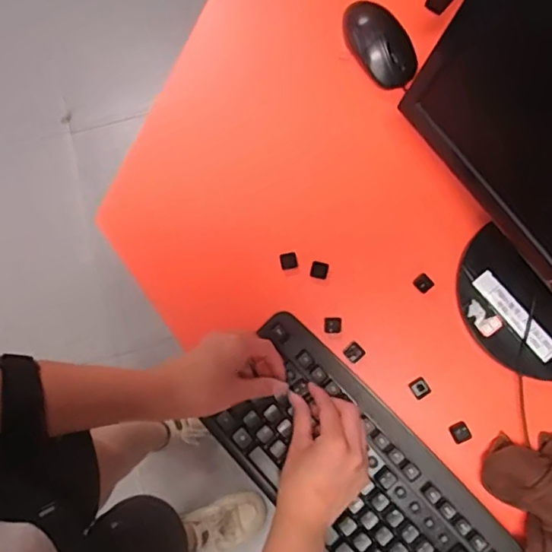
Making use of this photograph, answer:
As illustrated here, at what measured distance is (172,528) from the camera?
65.0 cm

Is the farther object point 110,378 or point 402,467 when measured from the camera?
point 402,467

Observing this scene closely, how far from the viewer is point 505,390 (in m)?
0.56

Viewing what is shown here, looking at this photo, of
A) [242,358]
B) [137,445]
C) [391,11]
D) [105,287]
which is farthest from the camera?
[105,287]

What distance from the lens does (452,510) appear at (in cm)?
51.7

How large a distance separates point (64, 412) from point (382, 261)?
0.35 metres

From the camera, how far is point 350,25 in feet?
2.09

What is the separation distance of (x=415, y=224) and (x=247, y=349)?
0.798ft

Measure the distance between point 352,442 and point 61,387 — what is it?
24.3 cm

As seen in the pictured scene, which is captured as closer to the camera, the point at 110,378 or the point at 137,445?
the point at 110,378

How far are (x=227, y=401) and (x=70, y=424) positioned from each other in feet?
0.42

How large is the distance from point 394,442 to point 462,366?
0.353ft

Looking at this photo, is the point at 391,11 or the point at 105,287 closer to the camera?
the point at 391,11

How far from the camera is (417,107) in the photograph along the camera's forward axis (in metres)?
0.53

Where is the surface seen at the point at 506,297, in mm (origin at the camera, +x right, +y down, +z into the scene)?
(241, 23, 574)

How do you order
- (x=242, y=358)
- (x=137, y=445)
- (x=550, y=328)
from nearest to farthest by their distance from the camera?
(x=242, y=358) < (x=550, y=328) < (x=137, y=445)

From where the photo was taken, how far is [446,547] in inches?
20.35

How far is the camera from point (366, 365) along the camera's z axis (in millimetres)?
571

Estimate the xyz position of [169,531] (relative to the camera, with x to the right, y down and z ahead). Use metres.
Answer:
(-0.125, 0.298, 0.641)

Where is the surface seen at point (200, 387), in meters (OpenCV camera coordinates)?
(-0.062, 0.091, 0.448)

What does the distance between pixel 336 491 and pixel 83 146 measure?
1.47 meters

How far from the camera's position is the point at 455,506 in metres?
0.52

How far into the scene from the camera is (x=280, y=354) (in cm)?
53.7
